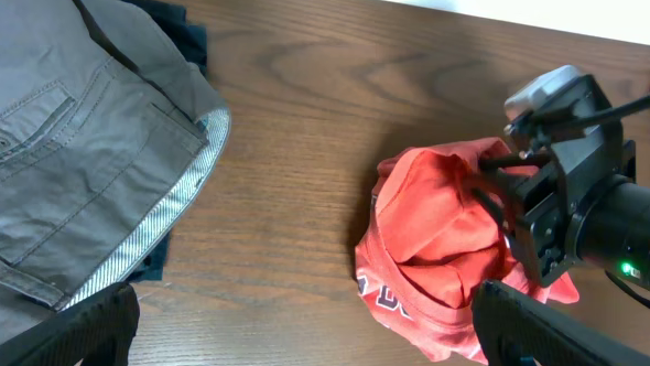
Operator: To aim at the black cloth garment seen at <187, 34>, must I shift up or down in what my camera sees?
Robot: up
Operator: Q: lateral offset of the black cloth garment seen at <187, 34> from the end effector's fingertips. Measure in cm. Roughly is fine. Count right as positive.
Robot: -11
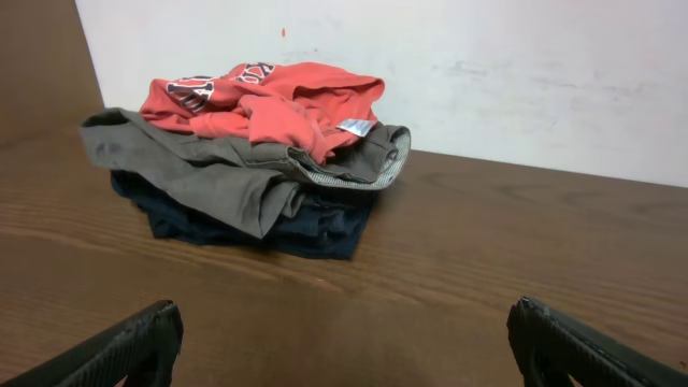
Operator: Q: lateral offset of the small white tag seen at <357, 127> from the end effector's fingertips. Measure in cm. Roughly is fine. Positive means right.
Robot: 1
